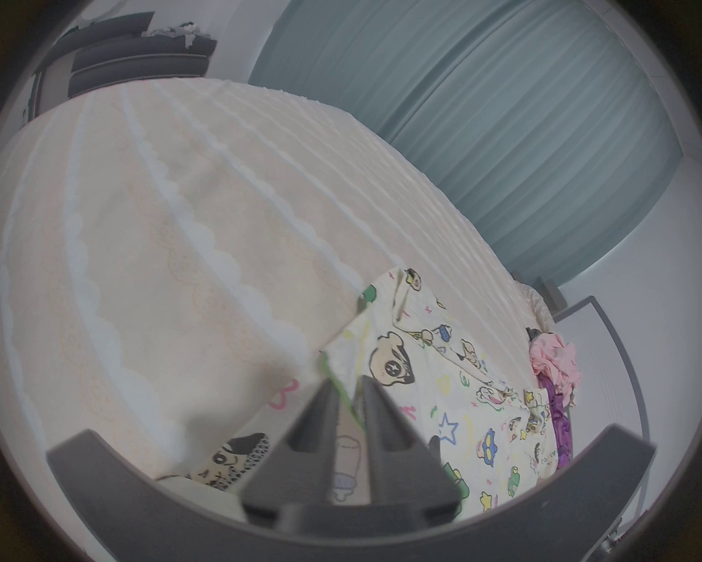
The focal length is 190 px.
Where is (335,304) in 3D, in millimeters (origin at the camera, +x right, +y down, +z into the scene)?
(-10, 17, 133)

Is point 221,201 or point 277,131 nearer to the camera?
point 221,201

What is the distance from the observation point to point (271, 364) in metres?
0.089

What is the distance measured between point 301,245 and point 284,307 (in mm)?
56

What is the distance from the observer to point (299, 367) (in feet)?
0.314

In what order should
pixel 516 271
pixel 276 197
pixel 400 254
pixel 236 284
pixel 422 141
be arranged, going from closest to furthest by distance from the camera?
pixel 236 284 < pixel 276 197 < pixel 400 254 < pixel 422 141 < pixel 516 271

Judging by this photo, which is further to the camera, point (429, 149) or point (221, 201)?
point (429, 149)

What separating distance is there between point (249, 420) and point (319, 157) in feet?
1.048

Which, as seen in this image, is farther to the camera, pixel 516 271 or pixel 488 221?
pixel 516 271

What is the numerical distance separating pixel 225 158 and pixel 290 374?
20.3 cm

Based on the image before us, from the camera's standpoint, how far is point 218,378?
72mm

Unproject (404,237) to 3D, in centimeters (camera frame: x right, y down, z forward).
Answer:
(7.8, -6.1, 26.0)

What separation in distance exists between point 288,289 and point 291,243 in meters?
0.041

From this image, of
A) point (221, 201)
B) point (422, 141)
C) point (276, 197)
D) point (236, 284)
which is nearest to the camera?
point (236, 284)

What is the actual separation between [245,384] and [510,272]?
5.937ft

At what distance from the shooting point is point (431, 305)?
0.611 ft

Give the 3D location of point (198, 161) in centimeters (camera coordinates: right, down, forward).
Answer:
(-13.9, -10.9, 12.8)

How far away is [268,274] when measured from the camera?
116 mm

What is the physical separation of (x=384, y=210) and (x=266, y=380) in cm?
26.2

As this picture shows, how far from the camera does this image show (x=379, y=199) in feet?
0.954

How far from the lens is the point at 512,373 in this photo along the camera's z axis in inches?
10.05

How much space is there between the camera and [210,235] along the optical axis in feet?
0.343

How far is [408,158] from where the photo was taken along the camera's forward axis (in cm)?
110.5
